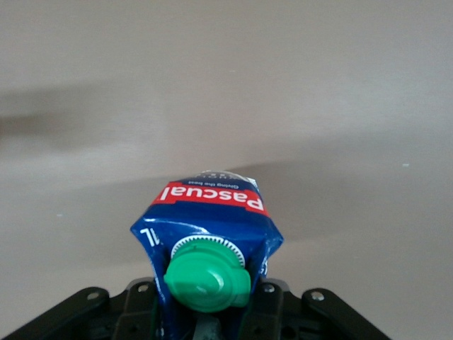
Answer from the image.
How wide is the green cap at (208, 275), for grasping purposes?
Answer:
3.4 cm
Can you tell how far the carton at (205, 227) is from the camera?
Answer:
11.3 cm
